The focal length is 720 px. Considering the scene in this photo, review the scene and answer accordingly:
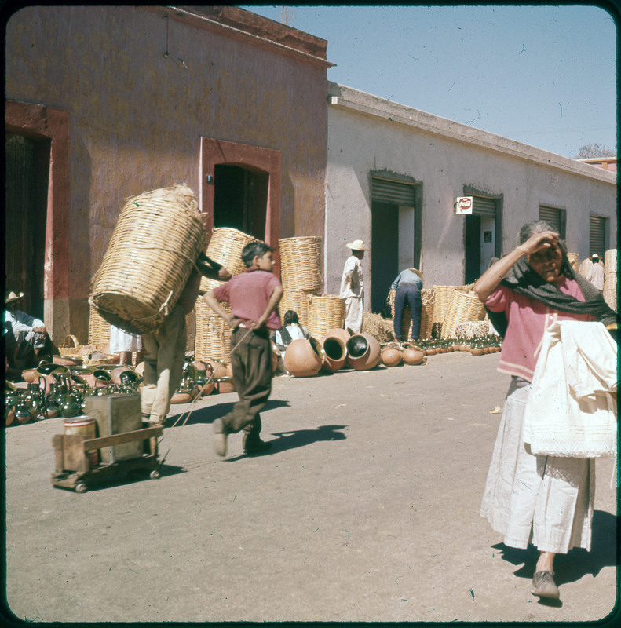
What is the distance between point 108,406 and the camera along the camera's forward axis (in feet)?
17.1

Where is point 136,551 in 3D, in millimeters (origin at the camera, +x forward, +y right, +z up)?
(3934, -946, -1295)

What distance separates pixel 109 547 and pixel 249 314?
268cm

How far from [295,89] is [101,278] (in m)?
8.75

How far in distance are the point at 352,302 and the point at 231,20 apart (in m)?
5.48

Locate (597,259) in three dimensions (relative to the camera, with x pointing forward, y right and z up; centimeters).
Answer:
(2223, 886, 168)

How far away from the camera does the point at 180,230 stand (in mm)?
6496

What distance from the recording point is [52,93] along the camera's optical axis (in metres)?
10.2

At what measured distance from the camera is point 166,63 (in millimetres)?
11664

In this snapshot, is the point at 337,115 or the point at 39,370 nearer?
the point at 39,370

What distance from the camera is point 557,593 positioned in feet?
10.9

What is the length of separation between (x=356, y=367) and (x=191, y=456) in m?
5.90

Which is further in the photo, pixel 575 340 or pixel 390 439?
pixel 390 439

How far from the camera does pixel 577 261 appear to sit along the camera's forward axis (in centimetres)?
2427

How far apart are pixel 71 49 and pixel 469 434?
25.8 ft

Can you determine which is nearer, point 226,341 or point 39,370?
point 39,370

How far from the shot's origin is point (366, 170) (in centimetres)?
1591

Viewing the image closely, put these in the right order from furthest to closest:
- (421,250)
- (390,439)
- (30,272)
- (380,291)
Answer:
(380,291), (421,250), (30,272), (390,439)

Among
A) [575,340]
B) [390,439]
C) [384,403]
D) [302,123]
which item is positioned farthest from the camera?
[302,123]

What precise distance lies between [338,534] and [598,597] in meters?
1.42

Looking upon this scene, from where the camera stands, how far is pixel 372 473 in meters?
5.48

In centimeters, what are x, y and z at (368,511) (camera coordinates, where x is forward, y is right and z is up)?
(461, 37, -126)

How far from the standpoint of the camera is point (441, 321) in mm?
16578
